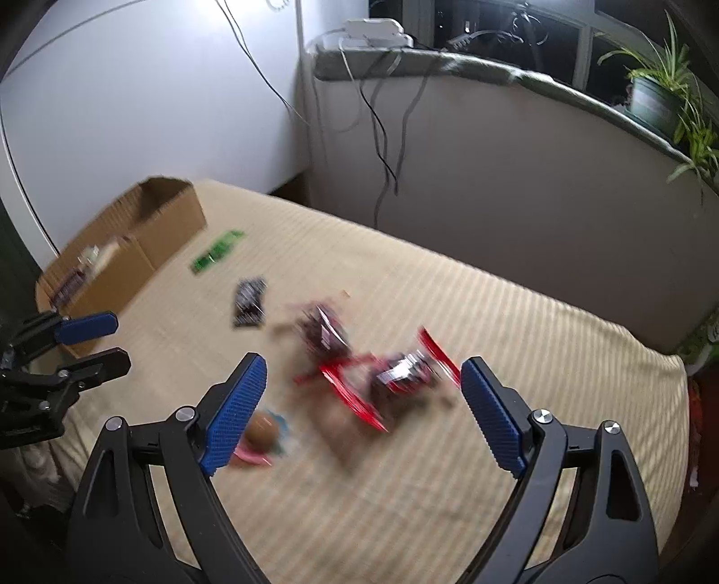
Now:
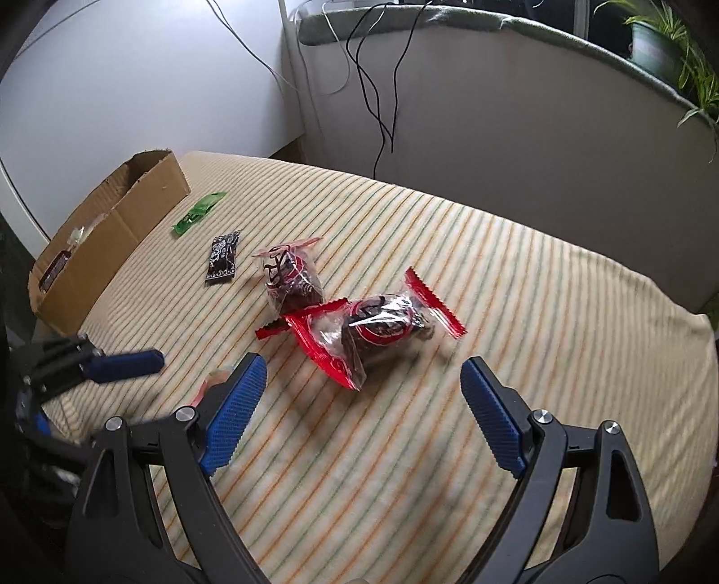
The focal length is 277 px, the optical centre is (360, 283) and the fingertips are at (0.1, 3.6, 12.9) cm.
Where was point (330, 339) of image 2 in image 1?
[358, 386]
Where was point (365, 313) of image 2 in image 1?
[388, 366]
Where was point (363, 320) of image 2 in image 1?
[385, 371]
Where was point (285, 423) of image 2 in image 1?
[317, 455]
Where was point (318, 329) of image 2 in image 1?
[348, 378]
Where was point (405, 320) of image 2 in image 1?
[419, 372]
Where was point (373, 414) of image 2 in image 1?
[393, 447]
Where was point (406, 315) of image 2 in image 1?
[420, 368]
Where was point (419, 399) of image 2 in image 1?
[430, 435]
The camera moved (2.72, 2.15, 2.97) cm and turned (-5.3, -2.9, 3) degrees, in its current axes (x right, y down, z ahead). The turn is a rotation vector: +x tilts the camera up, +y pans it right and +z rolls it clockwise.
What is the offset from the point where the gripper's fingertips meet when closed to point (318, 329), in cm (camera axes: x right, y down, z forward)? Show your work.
In image 1: (348, 378)
Lens distortion: small
With the camera's turn undone = (348, 378) rotated by (5.3, 2.9, -3) degrees = (366, 350)
Disparity in x = 366 - 318 = 48 px
Pixels from centre = 366 - 360 = 6 px
Depth = (focal length · move right - pixels from centre · move ahead) / disparity = (277 · 2.72 - 6 · 2.97) / 48 = (753.44 - 17.82) / 48 = 735.62 / 48 = 15.3 cm
Right of the camera = (x - centre x) · depth / focal length = (318 - 360) · 15.3 / 277 = -2.3 cm
Down from the camera = (y - centre y) · depth / focal length = (329 - 283) · 15.3 / 277 = 2.5 cm
From the fingertips = (right, down, depth) - fingertips = (-2.3, 2.5, 15.3) - (0.1, 3.6, 12.9) = (-2.4, -1.1, 2.4) cm
Would the fingertips close on that exact spot? no
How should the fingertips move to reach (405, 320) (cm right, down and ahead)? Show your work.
In image 1: (419, 372)
Lens distortion: too large to triangulate
Estimated depth ≈ 13.4 cm
Right of the camera = (x - centre x) · depth / focal length = (405 - 360) · 13.4 / 277 = 2.2 cm
Down from the camera = (y - centre y) · depth / focal length = (320 - 283) · 13.4 / 277 = 1.8 cm
From the fingertips = (right, down, depth) - fingertips = (2.2, 1.8, 13.4) - (0.1, 3.6, 12.9) = (2.1, -1.8, 0.5) cm
Would the fingertips close on that exact spot? maybe
